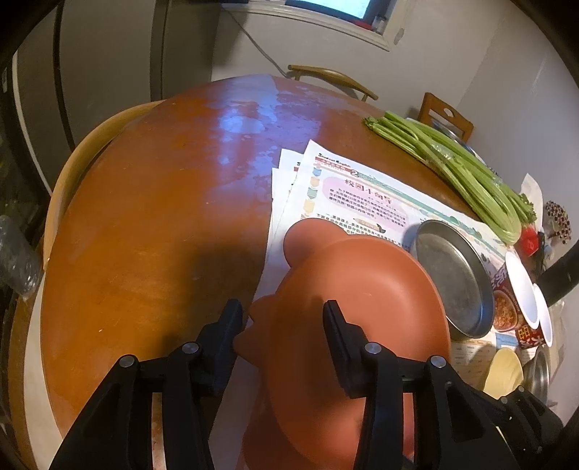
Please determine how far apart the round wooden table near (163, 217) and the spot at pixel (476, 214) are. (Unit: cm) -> 50.4 cm.
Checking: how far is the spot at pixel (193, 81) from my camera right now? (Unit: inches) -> 29.5 in.
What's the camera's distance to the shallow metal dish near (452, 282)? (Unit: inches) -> 7.5 in.
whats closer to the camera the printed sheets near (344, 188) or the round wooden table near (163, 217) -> The round wooden table.
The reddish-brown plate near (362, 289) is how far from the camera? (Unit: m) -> 0.145 m.
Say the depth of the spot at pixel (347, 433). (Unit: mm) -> 90 mm.
